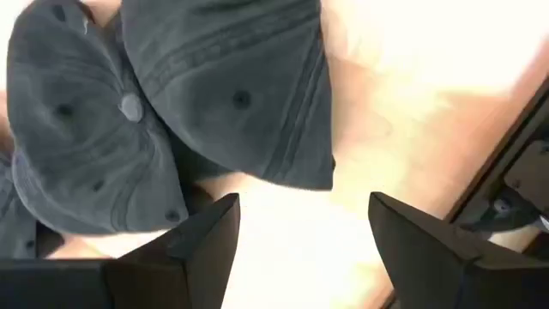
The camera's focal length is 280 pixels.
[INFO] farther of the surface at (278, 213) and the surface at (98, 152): the surface at (278, 213)
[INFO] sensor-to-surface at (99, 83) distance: 183 millimetres
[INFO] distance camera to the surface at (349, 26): 180 millimetres
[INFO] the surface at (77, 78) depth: 183 millimetres
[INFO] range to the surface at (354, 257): 234 millimetres
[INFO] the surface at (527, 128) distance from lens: 161 millimetres
